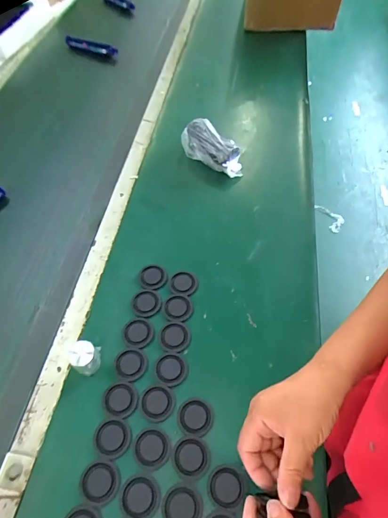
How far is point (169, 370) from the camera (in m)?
0.480
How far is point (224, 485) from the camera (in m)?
0.401
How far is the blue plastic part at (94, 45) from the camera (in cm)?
104.8
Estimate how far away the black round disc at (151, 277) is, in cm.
56.6
